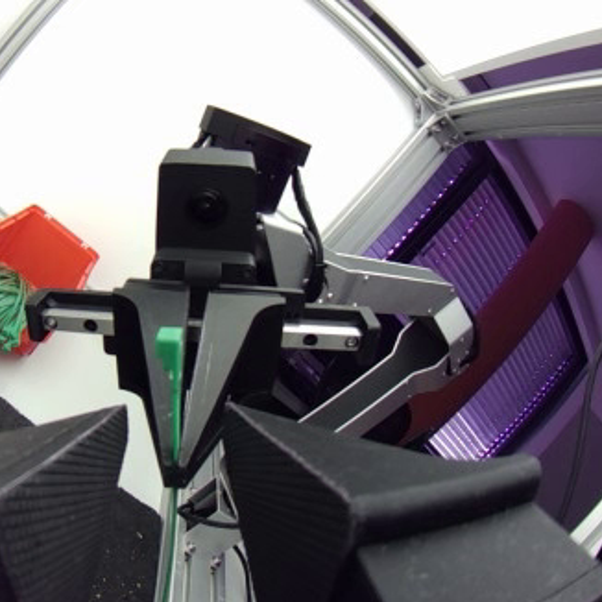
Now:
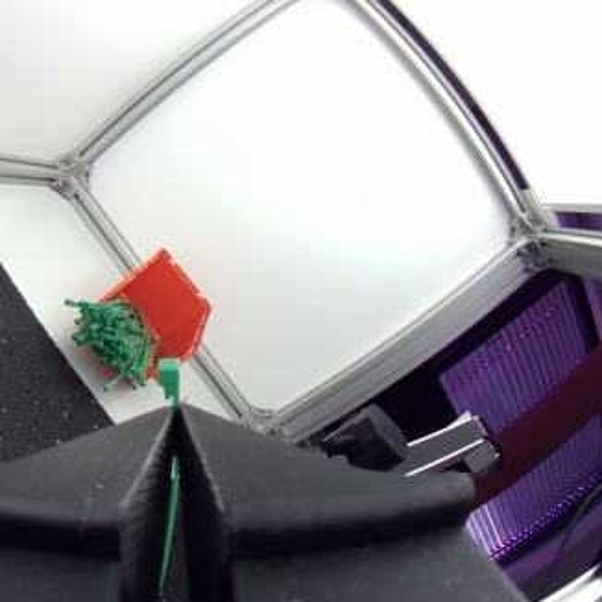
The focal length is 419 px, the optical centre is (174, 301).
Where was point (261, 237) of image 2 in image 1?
[141, 171]
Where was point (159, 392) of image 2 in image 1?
[59, 361]
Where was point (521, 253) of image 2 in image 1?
[433, 132]
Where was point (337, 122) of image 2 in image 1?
[200, 36]
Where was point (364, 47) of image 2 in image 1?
out of view
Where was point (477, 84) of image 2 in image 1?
out of view
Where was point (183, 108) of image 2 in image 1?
[37, 59]
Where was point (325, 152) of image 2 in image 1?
[193, 68]
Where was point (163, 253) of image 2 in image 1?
[35, 209]
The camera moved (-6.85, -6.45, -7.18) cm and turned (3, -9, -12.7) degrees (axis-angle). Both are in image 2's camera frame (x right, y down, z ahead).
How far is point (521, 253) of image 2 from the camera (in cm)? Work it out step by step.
In image 1: (433, 132)
Lens distortion: too large to triangulate
Depth by eye ≈ 63.8 cm
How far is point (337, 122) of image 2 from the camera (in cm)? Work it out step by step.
In image 1: (200, 36)
Lens distortion: too large to triangulate
Depth by eye ≈ 73.1 cm
